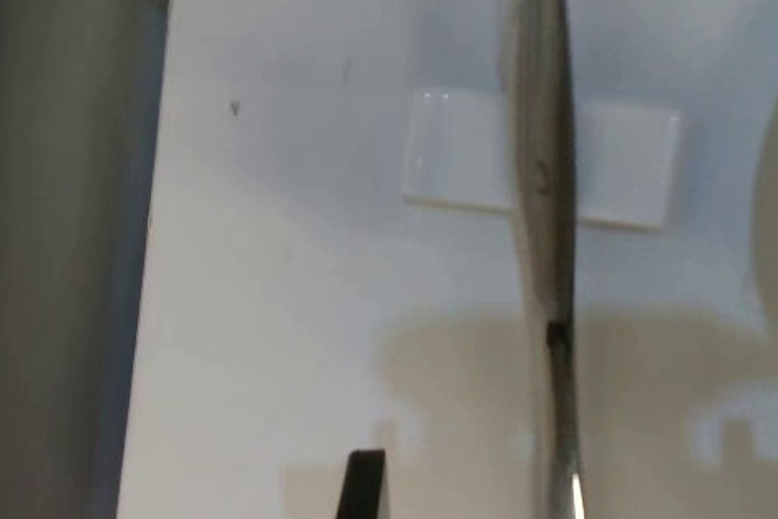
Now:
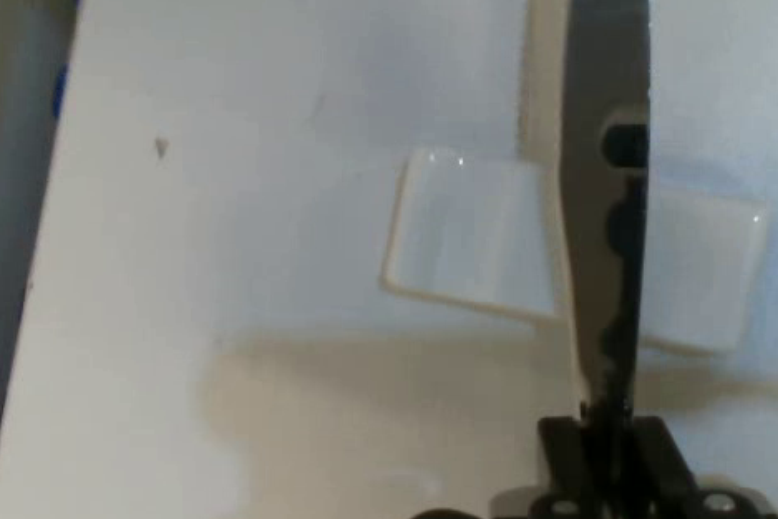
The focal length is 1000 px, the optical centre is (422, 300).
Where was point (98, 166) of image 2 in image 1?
[191, 126]
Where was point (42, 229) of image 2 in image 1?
[155, 178]
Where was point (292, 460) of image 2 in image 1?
[346, 337]
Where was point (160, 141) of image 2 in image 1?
[234, 103]
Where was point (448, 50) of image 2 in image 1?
[439, 10]
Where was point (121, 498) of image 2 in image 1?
[226, 375]
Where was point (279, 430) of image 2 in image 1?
[335, 316]
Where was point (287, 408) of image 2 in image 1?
[340, 299]
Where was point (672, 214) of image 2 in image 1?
[611, 122]
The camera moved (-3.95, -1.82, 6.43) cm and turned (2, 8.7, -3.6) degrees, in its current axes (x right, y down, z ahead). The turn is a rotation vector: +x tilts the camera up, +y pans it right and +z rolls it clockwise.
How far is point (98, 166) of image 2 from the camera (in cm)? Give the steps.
Match in image 1: (191, 126)
Lens distortion: small
Without the rotation = (191, 126) rotated by (-2, -8.7, 3.6) degrees = (37, 135)
Parallax in x = 37 − 98 = -61 px
Pixels from centre = 37 − 422 = -385 px
Depth = (focal length × move right − pixels from centre × move ahead) ÷ parallax = (1000 × (-3.95) − (-385) × 6.43) ÷ (-61) = (-3950 − (-2475.55)) ÷ (-61) = -1474.45 ÷ (-61) = 24.2 cm
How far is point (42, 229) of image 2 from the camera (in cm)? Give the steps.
Match in image 1: (155, 178)
Lens distortion: small
Without the rotation = (155, 178) rotated by (-2, -8.7, 3.6) degrees = (-7, 185)
Parallax in x = -7 − 42 = -49 px
Pixels from centre = -7 − 422 = -429 px
Depth = (focal length × move right − pixels from centre × move ahead) ÷ parallax = (1000 × (-3.95) − (-429) × 6.43) ÷ (-49) = (-3950 − (-2758.47)) ÷ (-49) = -1191.53 ÷ (-49) = 24.3 cm
